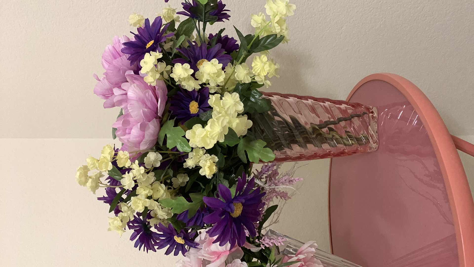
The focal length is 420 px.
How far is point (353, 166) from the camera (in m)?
0.898
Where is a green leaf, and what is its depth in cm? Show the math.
Location: (184, 204)
Endpoints: (160, 203), (202, 203)
Size in pixels = 202 − 160 = 42 px
Real size ≈ 6.1 cm
Depth = focal length × real size / size in pixels = 420 × 6.1 / 42 = 61.0 cm
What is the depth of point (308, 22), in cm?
94.5
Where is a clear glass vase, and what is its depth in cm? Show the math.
Location: (315, 127)
Endpoints: (253, 125), (376, 130)
Size in pixels = √((376 − 253)² + (130 − 125)²) = 123 px
Real size ≈ 22.5 cm
Depth = focal length × real size / size in pixels = 420 × 22.5 / 123 = 76.8 cm
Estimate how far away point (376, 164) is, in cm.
82.0
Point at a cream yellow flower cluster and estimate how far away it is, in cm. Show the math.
Location: (205, 76)
Endpoints: (170, 74), (237, 79)
Size in pixels = √((237 − 170)² + (79 − 74)²) = 67 px
Real size ≈ 9.5 cm
Depth = focal length × real size / size in pixels = 420 × 9.5 / 67 = 59.6 cm
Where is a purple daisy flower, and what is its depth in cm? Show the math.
Location: (234, 212)
Endpoints: (219, 244), (254, 178)
Size in pixels = √((254 − 219)² + (244 − 178)²) = 75 px
Real size ≈ 10.2 cm
Depth = focal length × real size / size in pixels = 420 × 10.2 / 75 = 57.1 cm
